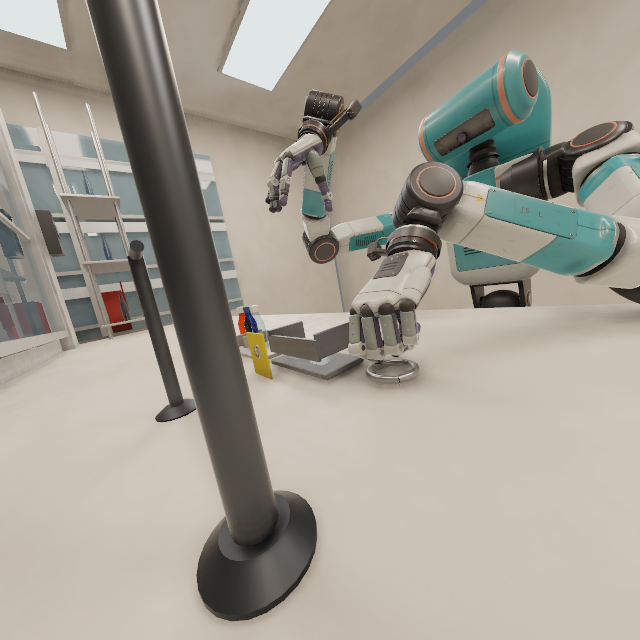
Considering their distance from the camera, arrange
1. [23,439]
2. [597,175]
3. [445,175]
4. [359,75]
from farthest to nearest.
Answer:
[359,75]
[597,175]
[23,439]
[445,175]

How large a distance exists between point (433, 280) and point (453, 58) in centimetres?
236.4

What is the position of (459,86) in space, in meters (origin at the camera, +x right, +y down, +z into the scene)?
(1.494, -2.501, 2.673)

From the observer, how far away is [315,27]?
2239 mm

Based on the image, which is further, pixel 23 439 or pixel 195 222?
pixel 23 439

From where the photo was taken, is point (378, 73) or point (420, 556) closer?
point (420, 556)

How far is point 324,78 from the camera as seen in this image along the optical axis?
9.242 feet

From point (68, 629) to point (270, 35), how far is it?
11.012ft

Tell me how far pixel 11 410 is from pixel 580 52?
12.725 ft

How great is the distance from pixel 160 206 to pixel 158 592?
0.17m

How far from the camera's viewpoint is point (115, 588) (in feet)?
0.40

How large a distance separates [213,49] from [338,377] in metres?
3.34

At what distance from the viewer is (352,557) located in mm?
115

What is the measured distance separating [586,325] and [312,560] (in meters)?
0.46

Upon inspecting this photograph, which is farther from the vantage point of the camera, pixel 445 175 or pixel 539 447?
pixel 445 175

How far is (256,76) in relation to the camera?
8.413 feet

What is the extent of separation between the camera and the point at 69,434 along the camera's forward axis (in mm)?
307

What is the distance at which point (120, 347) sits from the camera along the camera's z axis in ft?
3.86

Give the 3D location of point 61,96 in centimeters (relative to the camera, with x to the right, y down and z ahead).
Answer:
(-238.7, -206.4, 230.5)

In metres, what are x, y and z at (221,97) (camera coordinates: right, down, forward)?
(-1.112, -2.511, 2.816)

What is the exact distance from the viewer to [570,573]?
96 mm

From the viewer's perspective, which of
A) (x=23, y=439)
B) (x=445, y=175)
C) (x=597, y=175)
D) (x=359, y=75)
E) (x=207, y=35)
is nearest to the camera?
(x=445, y=175)

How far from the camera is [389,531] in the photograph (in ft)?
0.41
